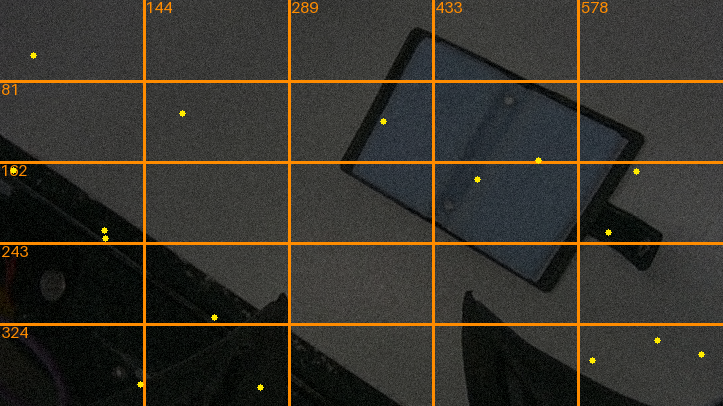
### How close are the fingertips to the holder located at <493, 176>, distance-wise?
18.6 cm

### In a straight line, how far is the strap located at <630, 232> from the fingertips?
19.1 cm

